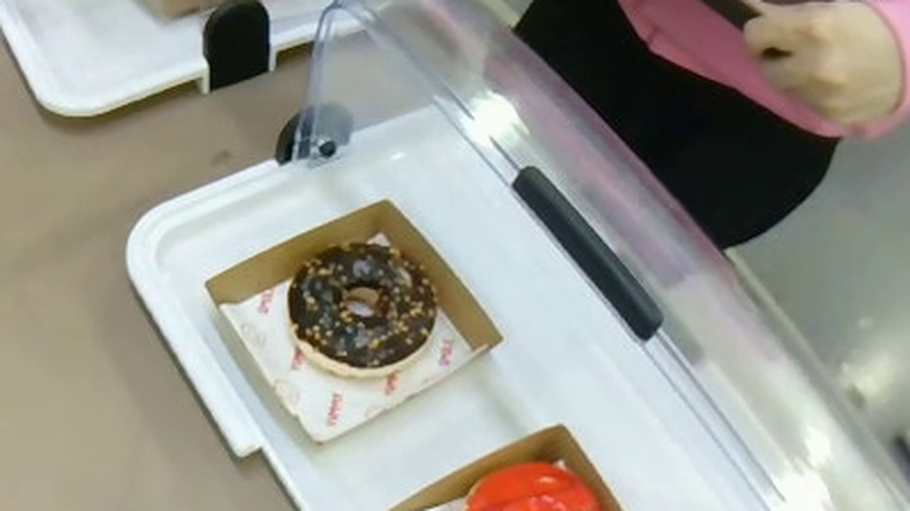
For someone standing opposite the camera and facing it, is the red glazed donut @ (516, 503) to their right or left of the chocolate donut @ (361, 297)? -> left
To slide the red glazed donut @ (516, 503) horizontally in the image until it touches the chocolate donut @ (361, 297), which way does the red glazed donut @ (516, 503) move, left or right? -> left
Looking from the bottom of the picture upward, is the red glazed donut @ (516, 503) seen earlier than the chocolate donut @ (361, 297)? -> yes
If you read the image row by row starting at the bottom edge, which of the red glazed donut @ (516, 503) or the chocolate donut @ (361, 297) comes up first? -> the red glazed donut
